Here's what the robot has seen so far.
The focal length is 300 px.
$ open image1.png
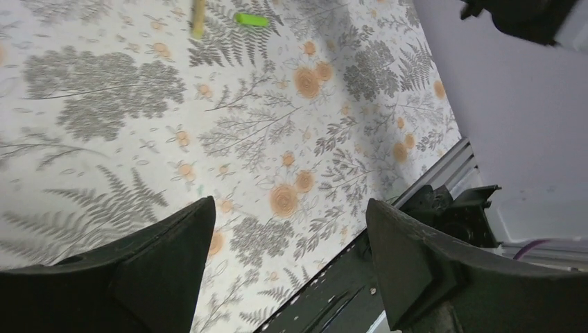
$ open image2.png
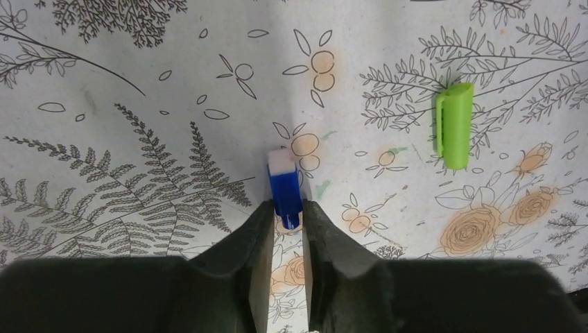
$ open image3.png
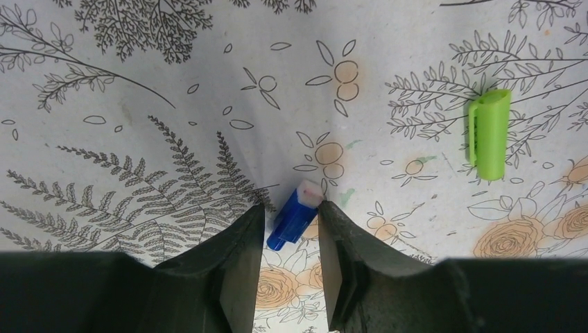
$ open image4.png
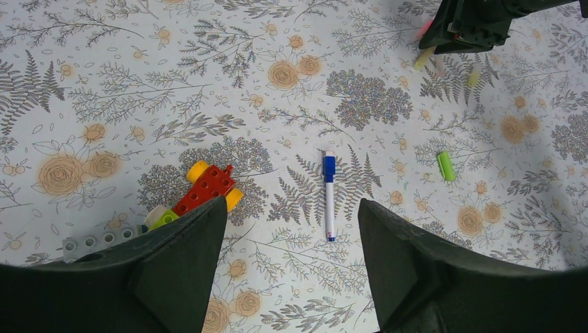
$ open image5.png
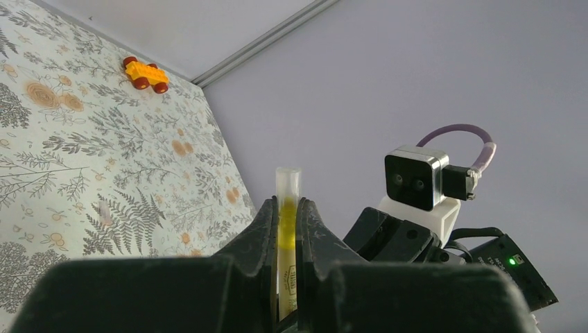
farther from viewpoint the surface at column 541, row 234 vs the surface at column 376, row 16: surface at column 376, row 16
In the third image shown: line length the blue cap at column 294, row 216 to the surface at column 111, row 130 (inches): 3
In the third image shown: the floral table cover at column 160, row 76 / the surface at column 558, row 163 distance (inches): 7
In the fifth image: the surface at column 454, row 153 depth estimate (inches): 29
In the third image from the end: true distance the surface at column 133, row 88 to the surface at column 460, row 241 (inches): 7
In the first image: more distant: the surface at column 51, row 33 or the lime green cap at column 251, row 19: lime green cap at column 251, row 19
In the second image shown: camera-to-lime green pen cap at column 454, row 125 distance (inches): 5
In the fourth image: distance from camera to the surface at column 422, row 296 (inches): 3
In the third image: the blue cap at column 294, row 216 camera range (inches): 6
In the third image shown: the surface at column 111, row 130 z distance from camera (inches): 5
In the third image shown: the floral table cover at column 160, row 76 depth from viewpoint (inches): 5
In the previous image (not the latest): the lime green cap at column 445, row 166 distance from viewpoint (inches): 16
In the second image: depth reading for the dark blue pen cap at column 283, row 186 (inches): 5
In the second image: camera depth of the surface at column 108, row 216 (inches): 5
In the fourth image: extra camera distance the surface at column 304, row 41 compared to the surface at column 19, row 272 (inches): 15
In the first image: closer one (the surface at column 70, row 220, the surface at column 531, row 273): surface at column 531, row 273
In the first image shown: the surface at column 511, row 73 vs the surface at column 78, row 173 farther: surface at column 511, row 73
